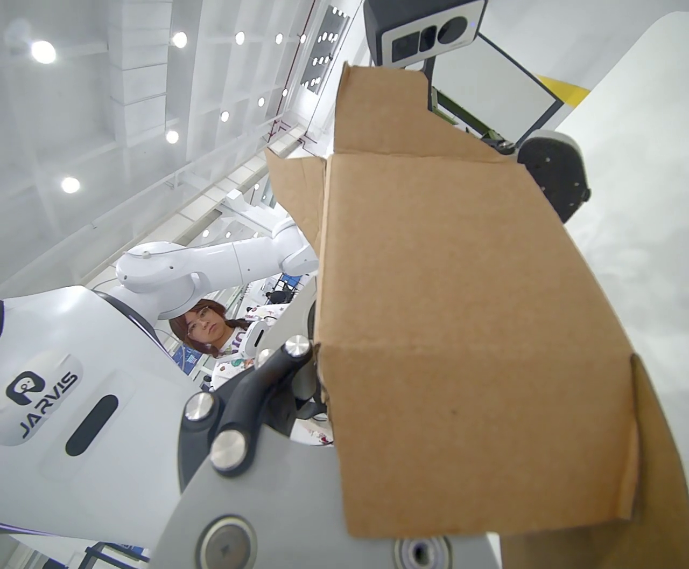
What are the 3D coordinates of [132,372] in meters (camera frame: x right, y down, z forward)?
(-0.267, 0.130, 0.324)

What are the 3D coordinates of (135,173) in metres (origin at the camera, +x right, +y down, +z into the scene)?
(-3.560, -1.749, 4.399)

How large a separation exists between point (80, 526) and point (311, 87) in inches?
310.87

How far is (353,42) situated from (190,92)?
3745 mm

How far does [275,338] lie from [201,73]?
608.3cm

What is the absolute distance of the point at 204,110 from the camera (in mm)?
4924

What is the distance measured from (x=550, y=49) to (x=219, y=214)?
6.11m

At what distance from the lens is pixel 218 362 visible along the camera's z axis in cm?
100.9

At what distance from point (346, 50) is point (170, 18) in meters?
3.65

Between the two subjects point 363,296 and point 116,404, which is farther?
point 116,404

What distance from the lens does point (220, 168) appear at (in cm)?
615.0

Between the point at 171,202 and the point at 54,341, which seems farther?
the point at 171,202

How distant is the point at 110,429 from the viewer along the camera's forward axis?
28.6 centimetres

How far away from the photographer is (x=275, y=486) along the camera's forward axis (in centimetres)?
5.4

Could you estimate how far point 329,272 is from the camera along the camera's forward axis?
67 millimetres

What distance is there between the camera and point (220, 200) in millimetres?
5832

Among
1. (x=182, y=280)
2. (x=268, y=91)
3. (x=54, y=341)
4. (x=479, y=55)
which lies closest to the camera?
(x=54, y=341)

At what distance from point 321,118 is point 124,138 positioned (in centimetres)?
445.7

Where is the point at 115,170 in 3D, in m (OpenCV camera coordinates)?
(-3.647, -1.688, 4.070)

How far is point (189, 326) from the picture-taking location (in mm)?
975

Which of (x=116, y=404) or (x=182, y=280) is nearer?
(x=116, y=404)

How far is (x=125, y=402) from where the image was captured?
306 mm

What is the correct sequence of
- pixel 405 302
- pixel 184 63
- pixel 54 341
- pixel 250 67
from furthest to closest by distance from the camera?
1. pixel 250 67
2. pixel 184 63
3. pixel 54 341
4. pixel 405 302
